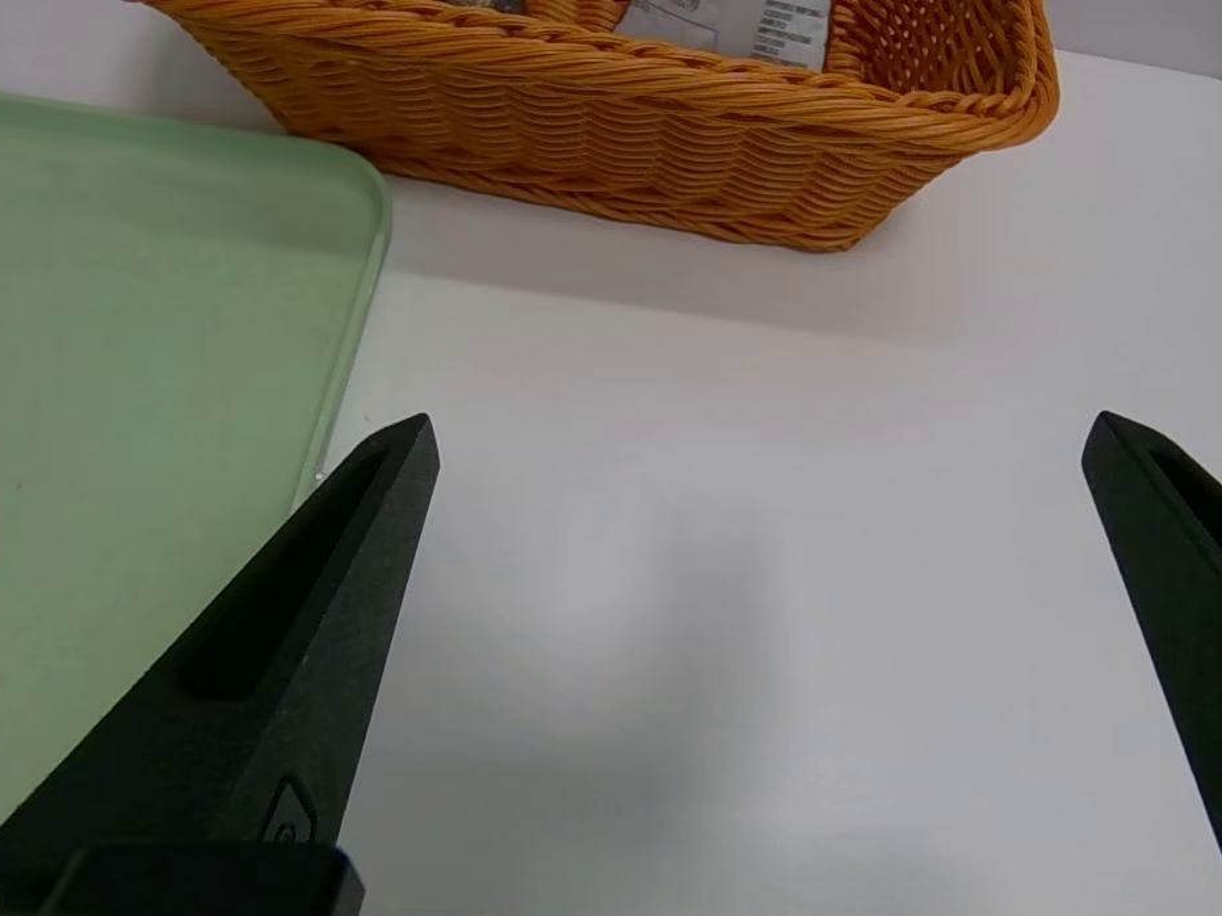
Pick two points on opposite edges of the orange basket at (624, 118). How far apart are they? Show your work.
Real size ≈ 25.8 cm
Opposite edges: (285, 125), (1048, 125)
Apparent size = 1048 − 285 = 763 px
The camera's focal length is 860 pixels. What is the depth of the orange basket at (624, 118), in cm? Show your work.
Distance = focal length × real size / apparent size = 860 × 25.8 / 763 = 29.1 cm
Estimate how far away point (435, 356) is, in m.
0.28
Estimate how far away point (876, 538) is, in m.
0.27
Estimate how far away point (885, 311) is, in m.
0.33
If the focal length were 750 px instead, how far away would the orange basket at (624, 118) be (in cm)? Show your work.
Distance = focal length × real size / apparent size = 750 × 25.8 / 763 = 25.4 cm
